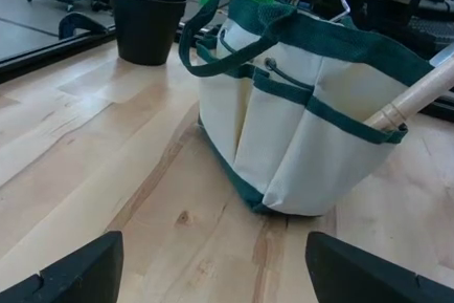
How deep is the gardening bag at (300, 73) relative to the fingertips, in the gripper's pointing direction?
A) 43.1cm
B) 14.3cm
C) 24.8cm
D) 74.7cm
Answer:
B
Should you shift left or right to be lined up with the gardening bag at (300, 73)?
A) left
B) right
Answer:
B
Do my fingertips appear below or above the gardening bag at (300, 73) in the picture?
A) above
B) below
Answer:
B
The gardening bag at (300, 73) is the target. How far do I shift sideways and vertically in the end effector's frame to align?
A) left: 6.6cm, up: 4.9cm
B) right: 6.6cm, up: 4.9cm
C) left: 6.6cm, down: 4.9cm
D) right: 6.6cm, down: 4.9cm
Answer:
B
